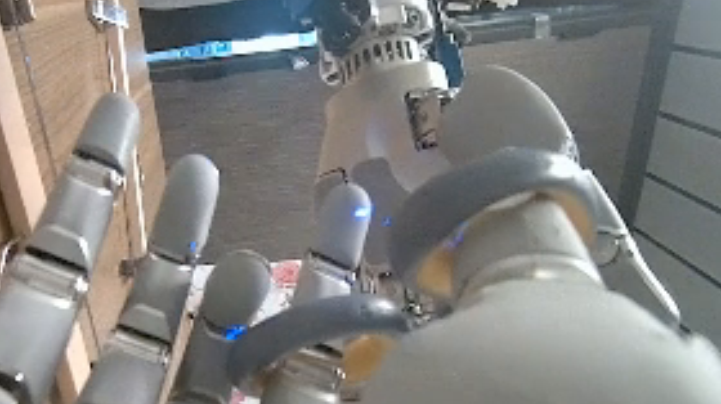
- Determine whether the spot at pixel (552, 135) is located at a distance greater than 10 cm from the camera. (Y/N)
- Y
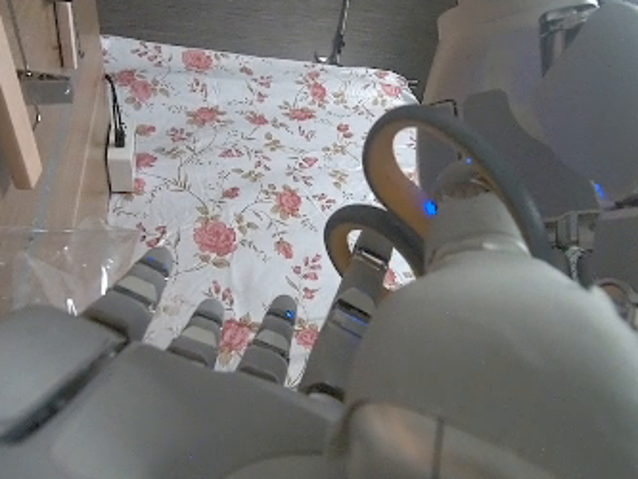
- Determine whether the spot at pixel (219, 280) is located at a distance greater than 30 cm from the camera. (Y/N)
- Y
